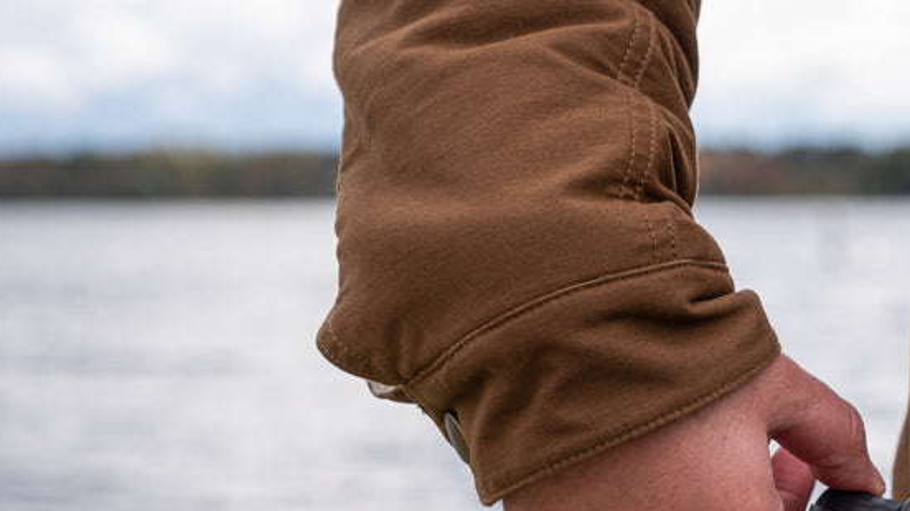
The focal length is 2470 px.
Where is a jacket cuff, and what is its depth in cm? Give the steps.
Pixel: (587, 368)
Opposite edges: (429, 416), (764, 314)
Apparent span = sqrt((764 - 429)^2 + (416 - 314)^2) = 350 px
Real span ≈ 12.6 cm
Depth = focal length * real span / apparent span = 2470 * 12.6 / 350 = 88.9 cm
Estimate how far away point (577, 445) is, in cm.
89.2
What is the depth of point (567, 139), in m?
0.89
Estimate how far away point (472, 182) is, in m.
0.89
